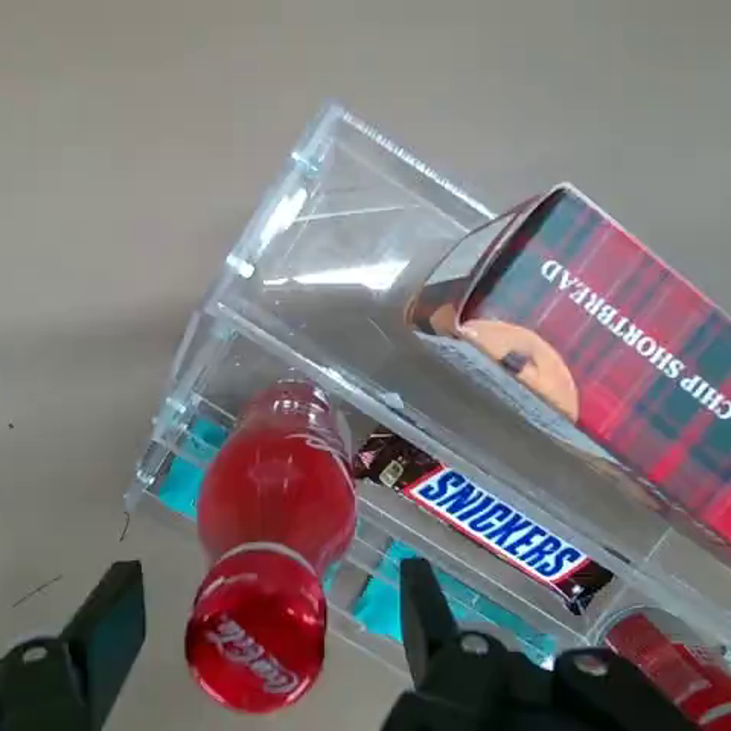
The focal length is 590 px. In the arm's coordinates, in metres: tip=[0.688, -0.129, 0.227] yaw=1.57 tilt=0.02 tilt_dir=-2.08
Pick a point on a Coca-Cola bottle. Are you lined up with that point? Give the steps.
Coca-Cola bottle: at (264, 544)
Where the gripper would land: (275, 574)
Offset right in the picture ≈ 0.000 m
Offset up in the picture ≈ 0.019 m
Picture right, in the arm's axes = (cos(yaw), sin(yaw)) = (cos(1.57), sin(1.57)) = (0.001, 1.000)
Picture up, in the arm's axes = (-sin(yaw), cos(yaw)) = (-1.000, 0.001)
Move = offset right × picture right + offset up × picture up = 0.000 × (0.001, 1.000) + 0.019 × (-1.000, 0.001) = (-0.019, 0.000) m
New position = tip + move = (0.688, -0.129) + (-0.019, 0.000) = (0.669, -0.129) m
Distance to move = √((-0.019)² + 0.000²) = 0.019 m
Lined up (within 0.02 m)? 0.019 < 0.02, so yes
